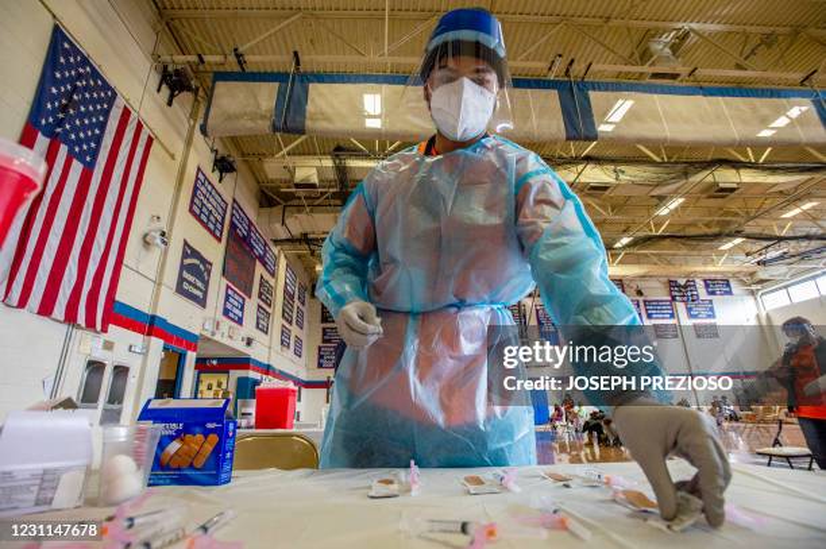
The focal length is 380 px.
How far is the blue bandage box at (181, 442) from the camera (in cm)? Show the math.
Opposite edges: (138, 420), (237, 421)
Real size ≈ 19.3 cm
Size in pixels = sqrt((237 - 138)^2 + (421 - 420)^2) = 99 px
Distance from the camera = focal length * real size / size in pixels = 380 * 19.3 / 99 = 74.1 cm
